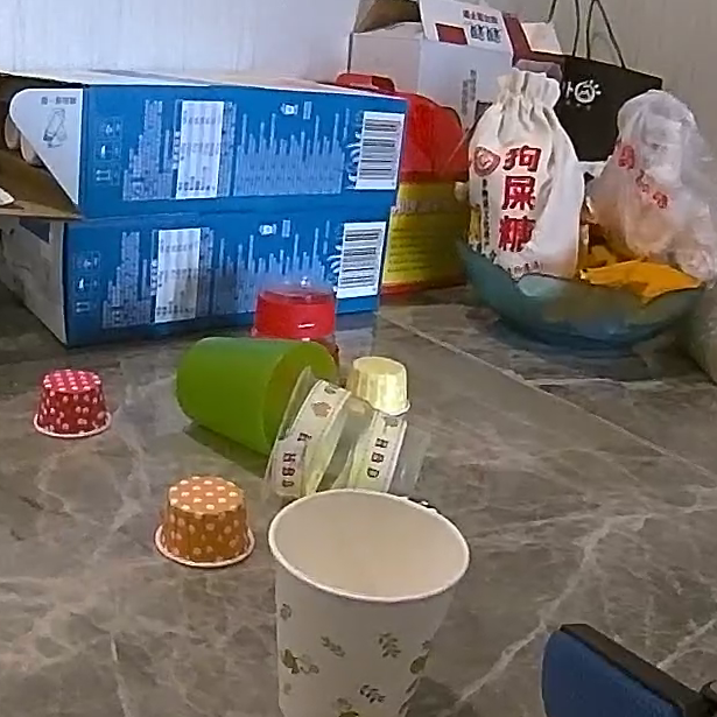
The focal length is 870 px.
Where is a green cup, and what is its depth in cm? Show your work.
Pixel: (231, 381)
Opposite edges: (204, 427), (286, 339)
Size in the image = √((286 − 204)² + (427 − 339)²) = 120 px
Actual size ≈ 7.7 cm
Distance from the camera = focal length × actual size ÷ size in the image = 870 × 7.7 ÷ 120 = 55.8 cm
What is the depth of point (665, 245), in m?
0.726
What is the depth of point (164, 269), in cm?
69.9
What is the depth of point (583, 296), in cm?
70.7
